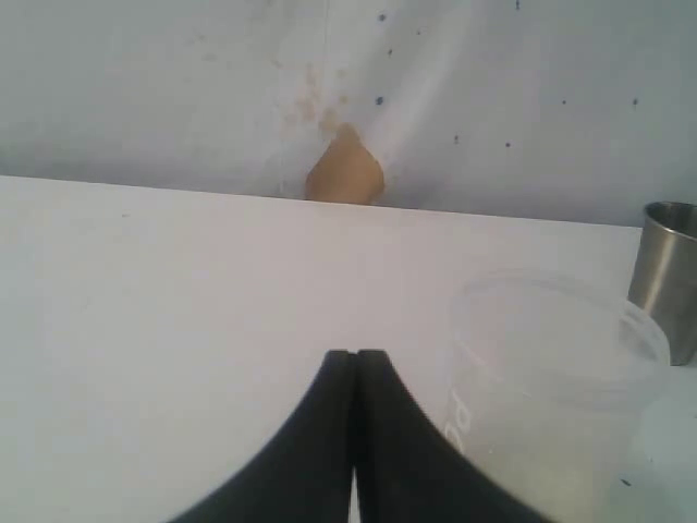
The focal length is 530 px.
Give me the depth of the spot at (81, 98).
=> 70.5 cm
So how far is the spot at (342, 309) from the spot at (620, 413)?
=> 29.5 cm
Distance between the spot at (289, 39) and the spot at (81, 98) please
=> 28.3 cm
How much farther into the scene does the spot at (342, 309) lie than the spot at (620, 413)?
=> 27.1 cm
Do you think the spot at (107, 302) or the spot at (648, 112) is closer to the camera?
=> the spot at (107, 302)
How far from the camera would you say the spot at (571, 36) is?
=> 67.2 cm
